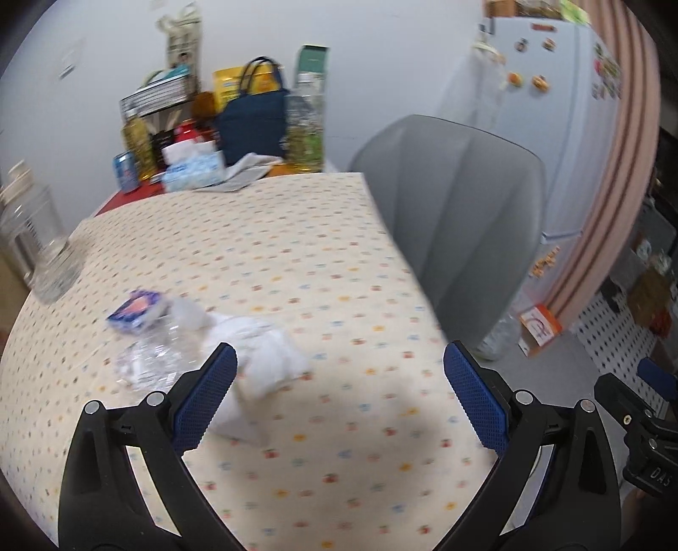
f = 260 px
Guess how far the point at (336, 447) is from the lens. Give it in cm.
Roughly 16 cm.
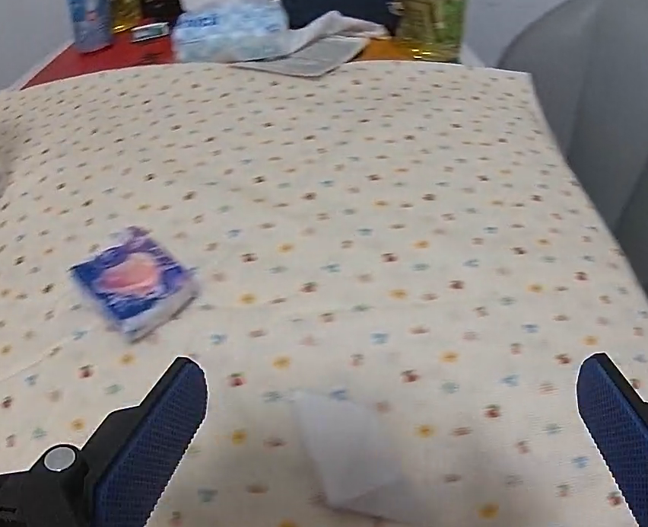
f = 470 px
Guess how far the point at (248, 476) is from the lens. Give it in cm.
Roughly 20 cm.
